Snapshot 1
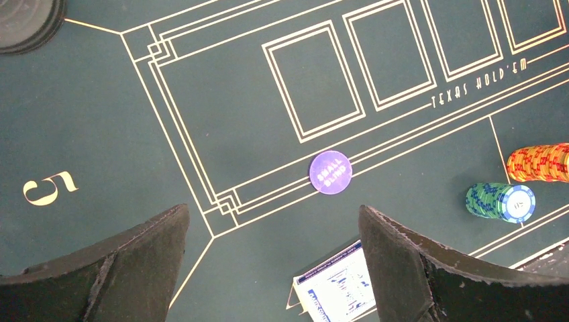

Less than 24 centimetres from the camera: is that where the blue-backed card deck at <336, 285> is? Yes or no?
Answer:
No.
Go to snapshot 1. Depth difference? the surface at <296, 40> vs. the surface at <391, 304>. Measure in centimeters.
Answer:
19.4 centimetres.
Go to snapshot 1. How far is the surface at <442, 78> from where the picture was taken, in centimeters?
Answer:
32.4 centimetres.
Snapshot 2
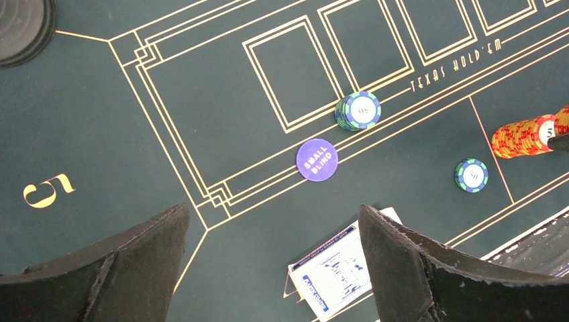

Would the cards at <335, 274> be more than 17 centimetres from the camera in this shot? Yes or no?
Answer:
Yes.
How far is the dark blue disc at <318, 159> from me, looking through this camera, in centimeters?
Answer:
31.9 centimetres.
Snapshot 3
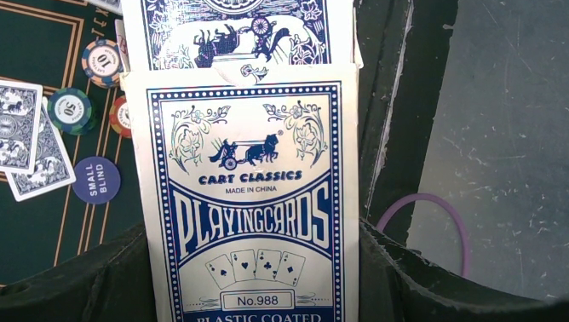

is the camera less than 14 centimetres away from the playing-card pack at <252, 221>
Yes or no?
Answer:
Yes.
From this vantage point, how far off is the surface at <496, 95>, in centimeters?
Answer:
38.8 centimetres.
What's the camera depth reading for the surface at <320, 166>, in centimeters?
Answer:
10.0 centimetres.
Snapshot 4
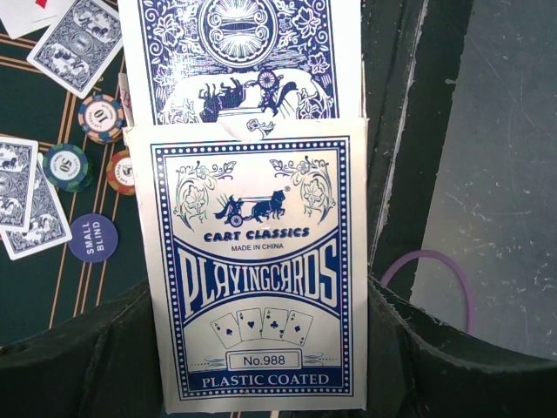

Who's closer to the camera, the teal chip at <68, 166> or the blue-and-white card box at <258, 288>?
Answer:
The blue-and-white card box.
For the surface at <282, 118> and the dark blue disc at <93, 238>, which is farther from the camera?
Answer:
The dark blue disc at <93, 238>.
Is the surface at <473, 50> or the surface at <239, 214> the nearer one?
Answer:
The surface at <239, 214>.
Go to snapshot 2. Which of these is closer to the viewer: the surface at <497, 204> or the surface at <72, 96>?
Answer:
The surface at <72, 96>.
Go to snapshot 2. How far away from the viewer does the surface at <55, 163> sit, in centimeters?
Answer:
28.6 centimetres.
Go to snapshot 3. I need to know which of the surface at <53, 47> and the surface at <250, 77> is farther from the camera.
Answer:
The surface at <53, 47>.
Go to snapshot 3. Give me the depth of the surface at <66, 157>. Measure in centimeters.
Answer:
35.1 centimetres.
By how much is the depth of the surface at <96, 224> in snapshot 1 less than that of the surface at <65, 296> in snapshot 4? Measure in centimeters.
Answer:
8.1 centimetres.
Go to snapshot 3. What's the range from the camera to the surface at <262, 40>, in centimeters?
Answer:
9.6 centimetres.
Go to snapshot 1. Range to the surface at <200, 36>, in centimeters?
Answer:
28.2 centimetres.
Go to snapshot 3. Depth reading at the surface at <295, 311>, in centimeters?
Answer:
10.4 centimetres.
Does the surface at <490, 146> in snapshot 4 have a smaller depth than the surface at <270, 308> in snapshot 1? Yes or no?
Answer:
No.
